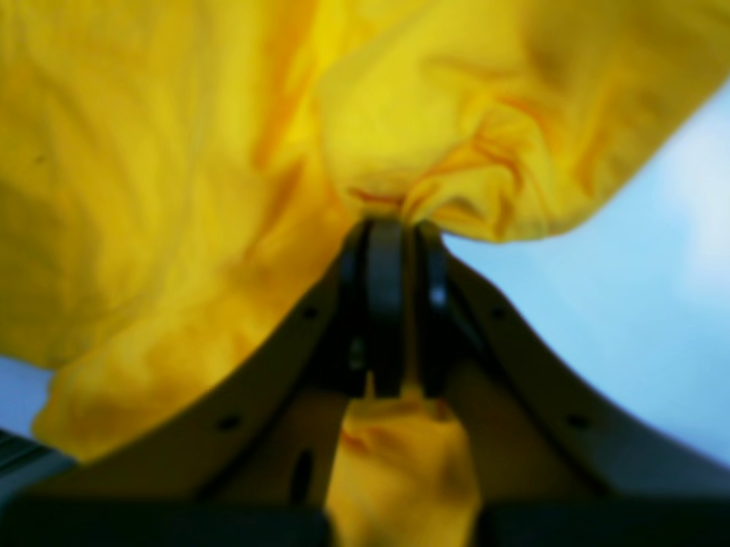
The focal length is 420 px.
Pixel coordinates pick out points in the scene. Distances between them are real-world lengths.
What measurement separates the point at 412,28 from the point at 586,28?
46 millimetres

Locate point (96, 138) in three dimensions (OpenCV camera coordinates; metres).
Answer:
(-0.096, -0.049, 0.159)

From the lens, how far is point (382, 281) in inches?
3.58

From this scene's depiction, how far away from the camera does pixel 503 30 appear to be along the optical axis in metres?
0.110

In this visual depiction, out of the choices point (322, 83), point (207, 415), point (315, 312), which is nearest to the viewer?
point (207, 415)

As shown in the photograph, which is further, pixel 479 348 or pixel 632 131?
pixel 632 131

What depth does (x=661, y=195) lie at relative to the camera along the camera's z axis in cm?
11.0

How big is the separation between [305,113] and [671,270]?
0.120 meters

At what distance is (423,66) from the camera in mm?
116

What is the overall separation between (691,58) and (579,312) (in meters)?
0.076

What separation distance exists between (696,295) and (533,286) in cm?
4.5

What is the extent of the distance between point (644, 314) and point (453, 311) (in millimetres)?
72

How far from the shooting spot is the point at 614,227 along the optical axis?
4.59 inches

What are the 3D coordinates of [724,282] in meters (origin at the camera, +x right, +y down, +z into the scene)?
(0.101, 0.002, 0.107)

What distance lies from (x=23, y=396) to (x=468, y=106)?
0.268 m

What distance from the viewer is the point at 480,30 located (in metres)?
0.112

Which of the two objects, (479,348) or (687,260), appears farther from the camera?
(687,260)

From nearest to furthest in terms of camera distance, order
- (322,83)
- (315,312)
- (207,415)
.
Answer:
(207,415), (315,312), (322,83)

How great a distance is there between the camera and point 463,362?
84 millimetres

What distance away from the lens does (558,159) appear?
112mm

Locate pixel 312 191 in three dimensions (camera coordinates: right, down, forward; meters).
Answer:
(-0.017, -0.027, 0.139)

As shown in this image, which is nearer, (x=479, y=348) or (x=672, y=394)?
(x=479, y=348)

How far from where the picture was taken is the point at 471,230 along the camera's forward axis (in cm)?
12.1
